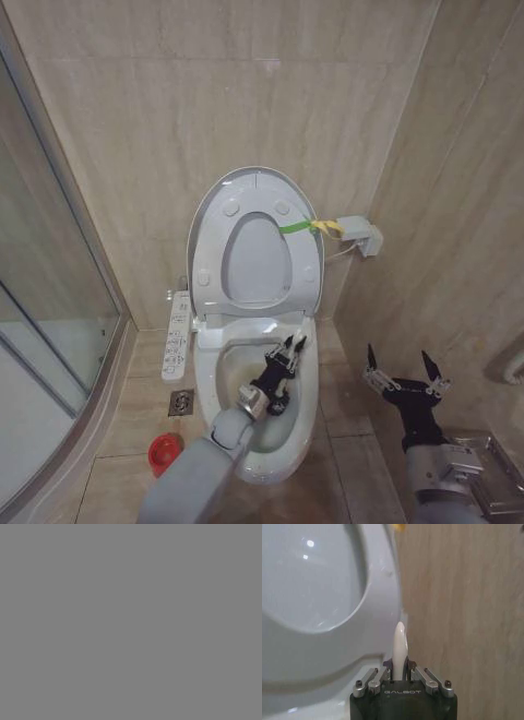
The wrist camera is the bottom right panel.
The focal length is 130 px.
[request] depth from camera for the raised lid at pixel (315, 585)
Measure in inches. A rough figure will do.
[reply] about 10 inches
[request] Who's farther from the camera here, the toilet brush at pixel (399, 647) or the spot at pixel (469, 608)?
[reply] the spot at pixel (469, 608)
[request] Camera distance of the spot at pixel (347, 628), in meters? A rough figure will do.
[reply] about 0.25 meters
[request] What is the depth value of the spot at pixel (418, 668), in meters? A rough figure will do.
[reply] about 0.16 meters
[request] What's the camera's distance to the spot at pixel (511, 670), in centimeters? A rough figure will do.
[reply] about 40 centimeters
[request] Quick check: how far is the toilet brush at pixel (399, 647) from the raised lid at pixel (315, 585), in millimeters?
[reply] about 192 millimeters
